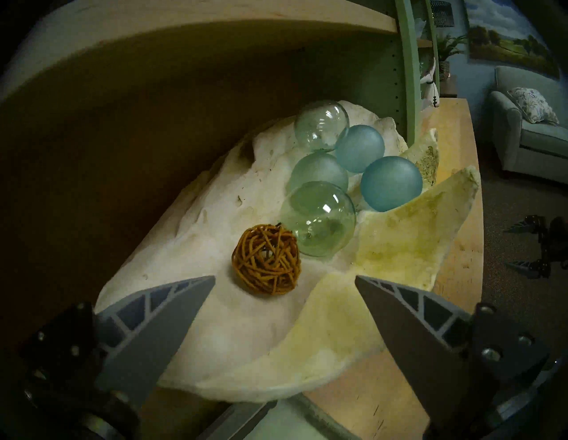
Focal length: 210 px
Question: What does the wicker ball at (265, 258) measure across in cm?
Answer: Approximately 7.2 cm

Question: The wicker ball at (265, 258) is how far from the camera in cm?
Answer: Approximately 21.7 cm

